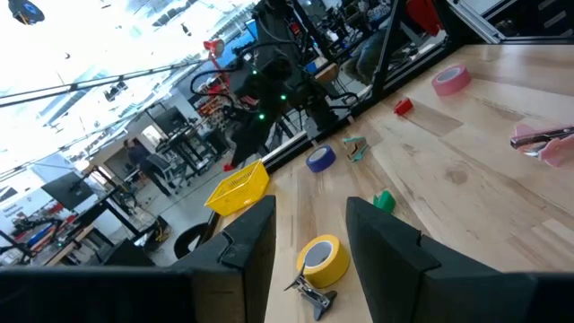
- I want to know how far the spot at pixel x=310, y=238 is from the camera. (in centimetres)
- Estimated at 43.7 cm.
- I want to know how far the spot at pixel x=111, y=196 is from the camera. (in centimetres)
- Estimated at 378.0 cm.
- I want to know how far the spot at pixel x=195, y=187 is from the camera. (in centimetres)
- Estimated at 431.0 cm.
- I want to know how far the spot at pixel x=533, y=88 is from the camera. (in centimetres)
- Estimated at 38.9 cm.
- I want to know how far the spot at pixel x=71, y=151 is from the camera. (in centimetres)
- Estimated at 384.3 cm.
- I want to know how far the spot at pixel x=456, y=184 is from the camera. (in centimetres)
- Estimated at 34.0 cm.
